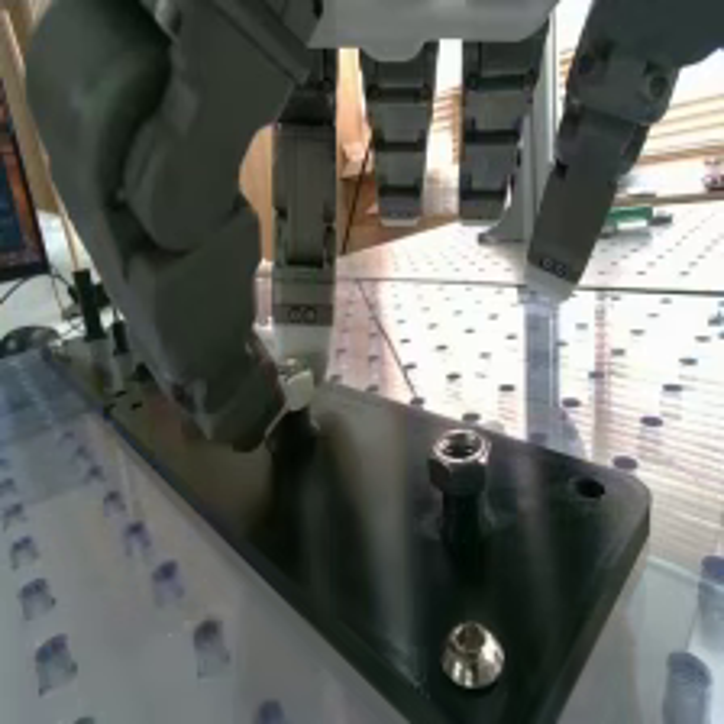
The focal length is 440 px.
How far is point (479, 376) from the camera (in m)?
0.181
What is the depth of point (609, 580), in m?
0.080
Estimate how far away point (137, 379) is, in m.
0.223
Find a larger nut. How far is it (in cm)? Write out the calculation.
Pixel: (457, 460)
Endpoints: (460, 431), (460, 496)
Apparent size = 496 - 431 = 65 px
True size ~ 1.3 cm
Depth = focal length * true size / apparent size = 440 * 1.3 / 65 = 8.8 cm
